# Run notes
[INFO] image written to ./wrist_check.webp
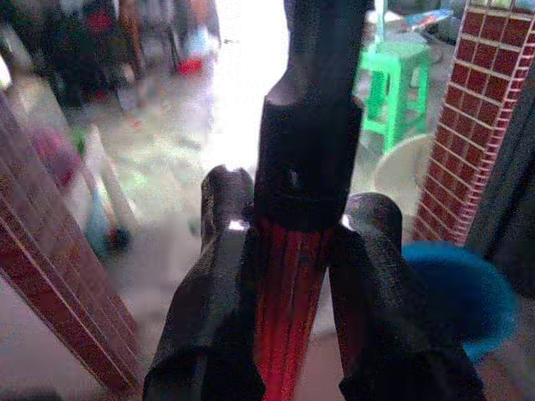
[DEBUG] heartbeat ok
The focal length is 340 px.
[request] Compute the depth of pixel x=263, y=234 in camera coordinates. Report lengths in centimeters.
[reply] 8.4
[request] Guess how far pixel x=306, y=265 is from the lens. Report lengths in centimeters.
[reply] 8.5
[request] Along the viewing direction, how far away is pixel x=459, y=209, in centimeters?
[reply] 80.1
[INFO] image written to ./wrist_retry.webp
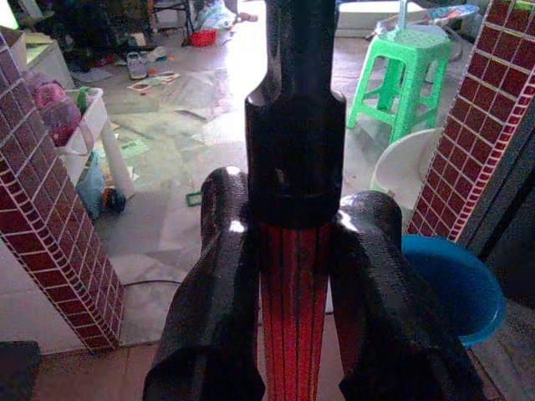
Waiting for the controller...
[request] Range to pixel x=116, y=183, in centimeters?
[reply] 113.9
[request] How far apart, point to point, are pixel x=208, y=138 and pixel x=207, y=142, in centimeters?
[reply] 3.0
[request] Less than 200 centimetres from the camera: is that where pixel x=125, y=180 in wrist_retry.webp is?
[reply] yep
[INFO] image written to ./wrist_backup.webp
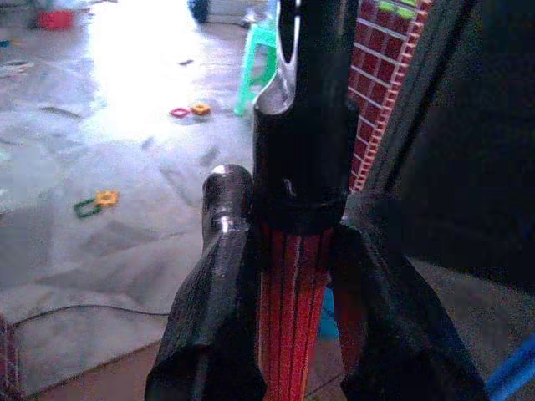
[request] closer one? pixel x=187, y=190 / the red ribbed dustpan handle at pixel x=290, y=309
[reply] red ribbed dustpan handle at pixel x=290, y=309
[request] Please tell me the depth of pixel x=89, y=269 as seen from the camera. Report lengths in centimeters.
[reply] 90.6
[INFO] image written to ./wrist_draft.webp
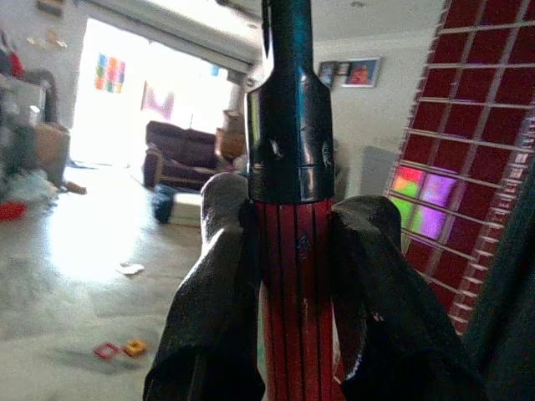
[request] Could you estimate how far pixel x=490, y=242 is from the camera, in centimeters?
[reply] 46.5
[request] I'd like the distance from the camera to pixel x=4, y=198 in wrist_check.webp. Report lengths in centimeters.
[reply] 49.1
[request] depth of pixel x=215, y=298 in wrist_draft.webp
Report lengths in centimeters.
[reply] 6.2
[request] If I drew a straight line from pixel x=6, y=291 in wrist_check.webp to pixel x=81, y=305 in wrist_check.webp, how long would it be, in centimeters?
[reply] 11.9
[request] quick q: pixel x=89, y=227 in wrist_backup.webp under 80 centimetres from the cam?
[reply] nope
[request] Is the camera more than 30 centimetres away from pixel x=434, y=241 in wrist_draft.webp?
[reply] yep
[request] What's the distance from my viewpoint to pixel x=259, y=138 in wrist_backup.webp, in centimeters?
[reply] 7.2
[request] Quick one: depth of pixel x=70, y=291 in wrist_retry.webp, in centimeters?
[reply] 65.7
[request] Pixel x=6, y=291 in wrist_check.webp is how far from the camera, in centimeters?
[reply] 56.5
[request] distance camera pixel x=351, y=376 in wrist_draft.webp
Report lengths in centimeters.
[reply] 6.5
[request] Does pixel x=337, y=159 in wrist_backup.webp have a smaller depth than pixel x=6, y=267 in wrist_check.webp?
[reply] yep
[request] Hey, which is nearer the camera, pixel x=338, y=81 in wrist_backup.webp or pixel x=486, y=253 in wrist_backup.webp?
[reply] pixel x=338, y=81 in wrist_backup.webp
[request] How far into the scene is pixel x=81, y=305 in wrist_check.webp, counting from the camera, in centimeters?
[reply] 63.2
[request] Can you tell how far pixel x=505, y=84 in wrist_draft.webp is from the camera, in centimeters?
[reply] 43.8
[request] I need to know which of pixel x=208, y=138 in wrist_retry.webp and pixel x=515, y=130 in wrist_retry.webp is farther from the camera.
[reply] pixel x=208, y=138 in wrist_retry.webp
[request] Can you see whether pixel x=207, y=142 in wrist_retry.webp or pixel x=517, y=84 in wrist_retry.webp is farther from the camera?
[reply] pixel x=207, y=142 in wrist_retry.webp
